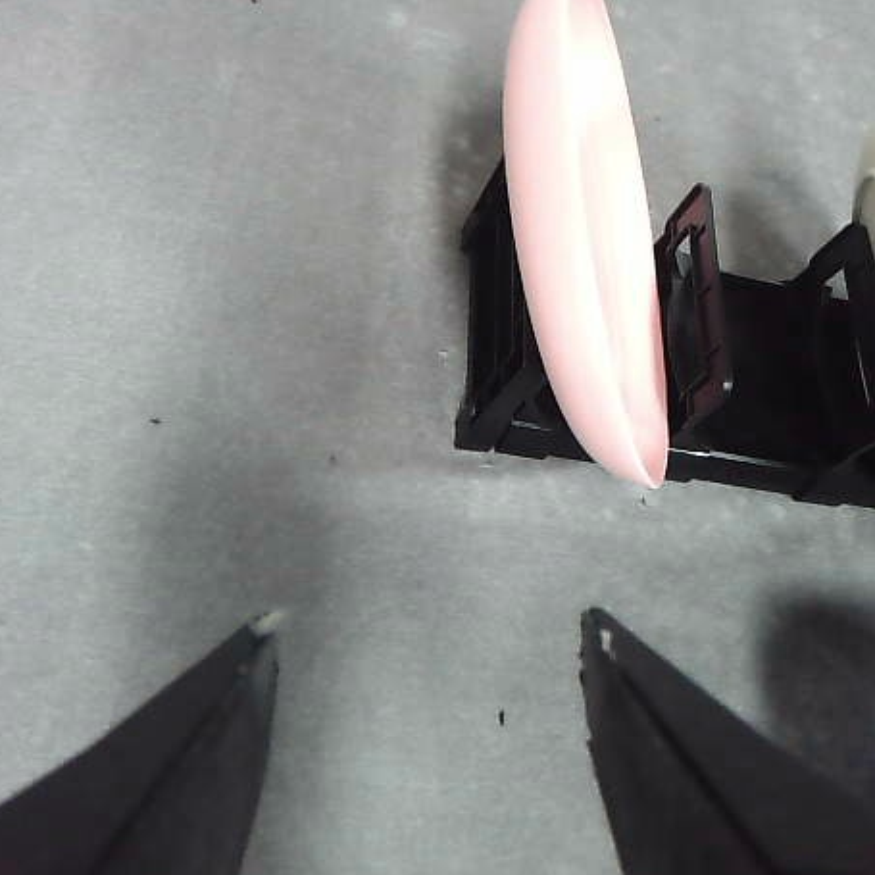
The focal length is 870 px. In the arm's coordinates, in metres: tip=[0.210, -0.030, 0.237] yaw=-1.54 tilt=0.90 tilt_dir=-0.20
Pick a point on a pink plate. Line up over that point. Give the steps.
Pink plate: at (581, 220)
Where the gripper would land: (263, 805)
Offset right in the image: about 0.059 m
Offset up in the image: about 0.140 m
Image right, in the arm's axes = (cos(yaw), sin(yaw)) = (cos(-1.54), sin(-1.54)) = (0.031, -1.000)
Image up, in the arm's axes = (-sin(yaw), cos(yaw)) = (1.000, 0.031)
Move = offset right * image right + offset up * image up = 0.059 * (0.031, -1.000) + 0.140 * (1.000, 0.031) = (0.142, -0.055) m
Goal = tip + move = (0.210, -0.030) + (0.142, -0.055) = (0.352, -0.085) m
Distance to move = sqrt(0.142^2 + (-0.055)^2) = 0.152 m
Already lined up (within 0.02 m)? 0.152 >= 0.02, so no
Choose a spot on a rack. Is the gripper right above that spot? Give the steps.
Rack: at (764, 379)
Where the gripper would land: (263, 805)
Offset right in the image: about 0.224 m
Offset up in the image: about 0.197 m
Image right, in the arm's axes = (cos(yaw), sin(yaw)) = (cos(-1.54), sin(-1.54)) = (0.031, -1.000)
Image up, in the arm's axes = (-sin(yaw), cos(yaw)) = (1.000, 0.031)
Move = offset right * image right + offset up * image up = 0.224 * (0.031, -1.000) + 0.197 * (1.000, 0.031) = (0.204, -0.218) m
Goal = tip + move = (0.210, -0.030) + (0.204, -0.218) = (0.414, -0.248) m
Distance to move = sqrt(0.204^2 + (-0.218)^2) = 0.299 m
Lined up (within 0.02 m)? 0.299 >= 0.02, so no
